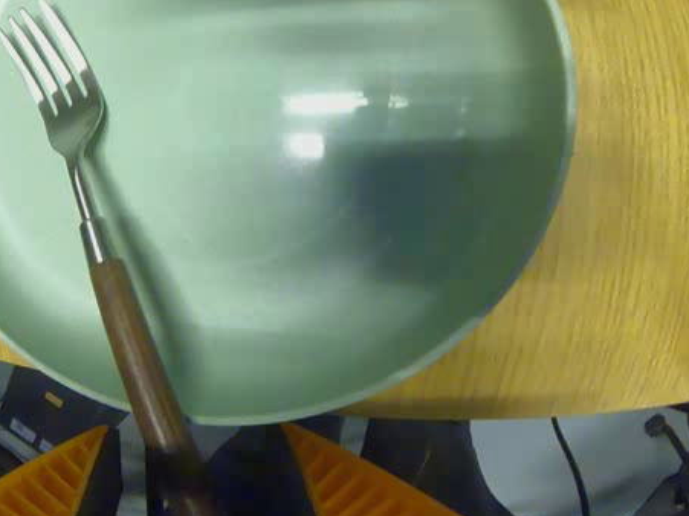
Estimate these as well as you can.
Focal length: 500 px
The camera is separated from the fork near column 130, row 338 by 122 mm.
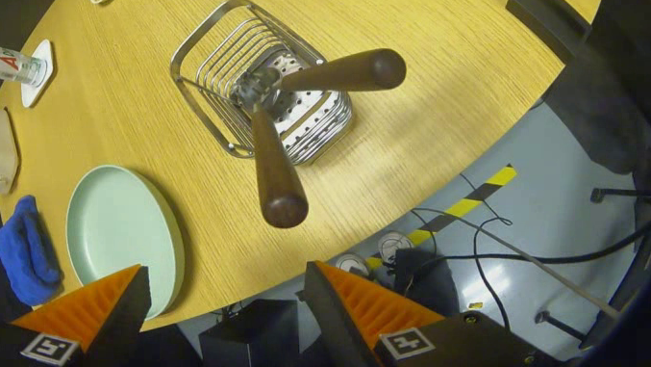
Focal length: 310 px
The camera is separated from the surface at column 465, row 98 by 212 mm.
